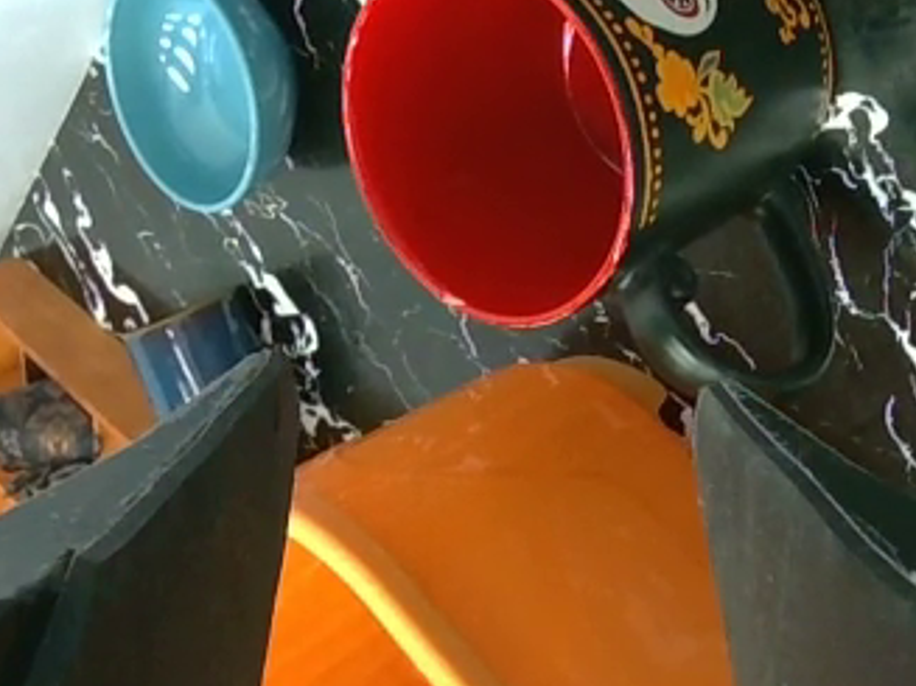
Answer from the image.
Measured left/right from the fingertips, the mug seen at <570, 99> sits 0.029 m to the right.
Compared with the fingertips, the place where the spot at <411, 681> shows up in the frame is lower.
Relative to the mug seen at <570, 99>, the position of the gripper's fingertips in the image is lower.
